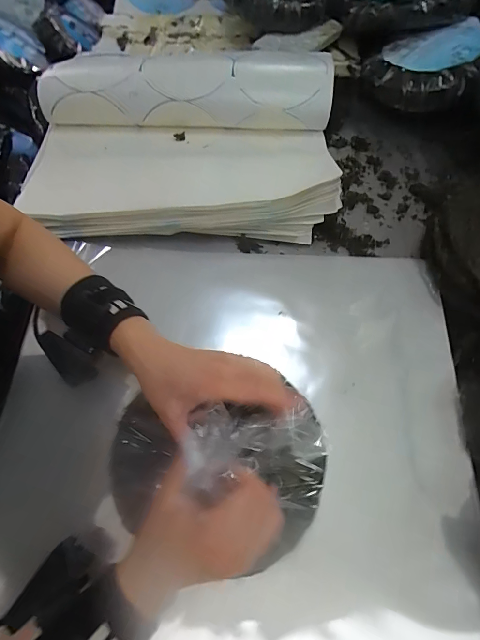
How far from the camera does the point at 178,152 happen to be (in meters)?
0.55

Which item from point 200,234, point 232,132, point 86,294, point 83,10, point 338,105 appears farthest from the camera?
point 83,10

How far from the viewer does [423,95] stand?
1.788 feet

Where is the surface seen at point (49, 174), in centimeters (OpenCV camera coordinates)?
(-29.7, -22.7, 56.1)

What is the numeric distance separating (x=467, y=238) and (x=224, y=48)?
500 mm

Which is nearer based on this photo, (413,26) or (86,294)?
(86,294)

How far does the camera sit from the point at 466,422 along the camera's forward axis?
1.239 feet

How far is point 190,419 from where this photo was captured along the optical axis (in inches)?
11.92

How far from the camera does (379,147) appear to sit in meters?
0.56

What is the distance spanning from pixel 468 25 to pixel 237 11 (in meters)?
0.36

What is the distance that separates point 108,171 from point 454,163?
52.2 cm

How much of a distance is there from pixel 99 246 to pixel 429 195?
467mm

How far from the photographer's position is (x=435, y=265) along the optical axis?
1.452 feet

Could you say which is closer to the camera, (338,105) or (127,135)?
(127,135)

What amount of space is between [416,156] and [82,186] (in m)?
0.53

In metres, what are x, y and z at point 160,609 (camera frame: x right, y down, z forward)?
(-0.059, 0.213, 0.265)

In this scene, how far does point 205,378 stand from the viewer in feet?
1.03

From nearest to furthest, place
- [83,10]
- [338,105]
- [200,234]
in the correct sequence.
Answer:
1. [200,234]
2. [338,105]
3. [83,10]

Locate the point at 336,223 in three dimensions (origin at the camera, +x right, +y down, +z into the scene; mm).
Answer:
(137, -137, 510)

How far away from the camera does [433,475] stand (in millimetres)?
375

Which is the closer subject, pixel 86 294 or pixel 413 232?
pixel 86 294

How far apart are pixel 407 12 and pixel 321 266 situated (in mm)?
410

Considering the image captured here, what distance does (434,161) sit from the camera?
21.45 inches
